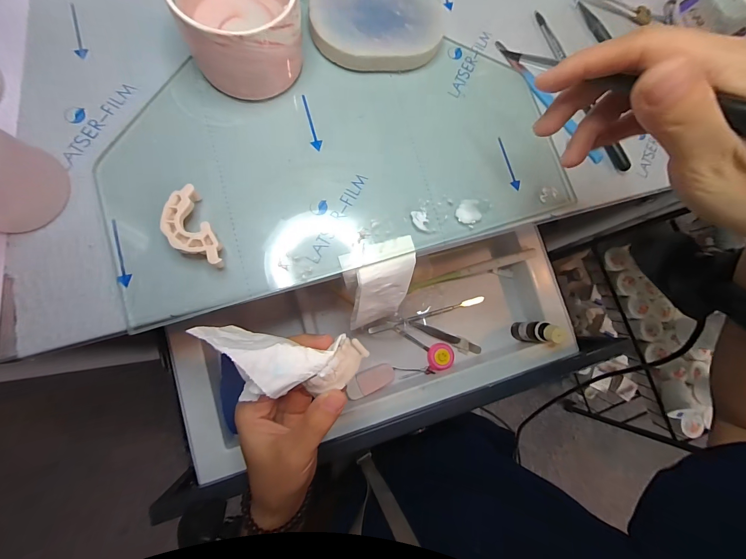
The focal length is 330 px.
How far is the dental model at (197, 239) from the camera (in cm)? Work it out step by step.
Endpoints: (184, 185), (221, 268)
Actual size ≈ 6.1 cm
Size in the image = √((221 - 184)² + (268 - 185)²) = 91 px
Distance = focal length · actual size / size in the image = 330 · 6.1 / 91 = 22.1 cm
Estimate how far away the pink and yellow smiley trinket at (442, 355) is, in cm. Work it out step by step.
Endpoints: (440, 342), (440, 371)
Actual size ≈ 3.6 cm
Size in the image = 371 - 342 = 29 px
Distance = focal length · actual size / size in the image = 330 · 3.6 / 29 = 41.0 cm
